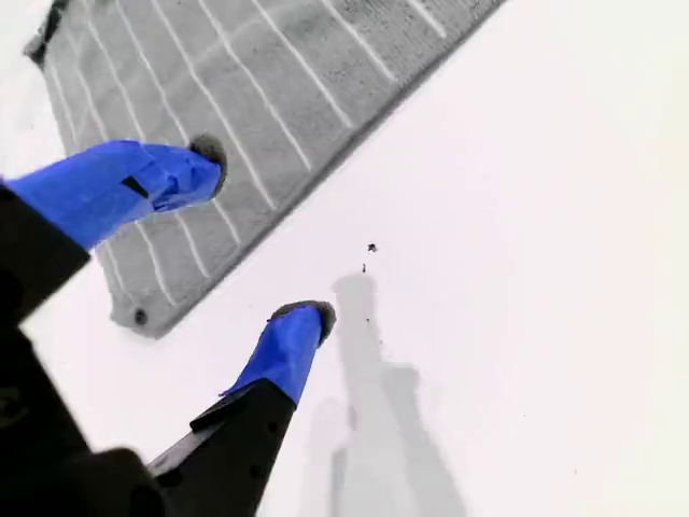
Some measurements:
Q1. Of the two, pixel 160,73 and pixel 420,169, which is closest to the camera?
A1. pixel 420,169

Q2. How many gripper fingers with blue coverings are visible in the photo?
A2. There are two gripper fingers with blue coverings.

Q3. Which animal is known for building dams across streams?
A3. The beaver

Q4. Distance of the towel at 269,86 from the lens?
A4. approx. 0.255 meters

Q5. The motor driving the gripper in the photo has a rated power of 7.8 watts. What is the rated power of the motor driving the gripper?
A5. The motor driving the gripper has a rated power of 7.8 watts.

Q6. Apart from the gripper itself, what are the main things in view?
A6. A grey striped cloth and a white surface

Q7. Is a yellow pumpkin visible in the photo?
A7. No, there is no yellow pumpkin visible in the photo.

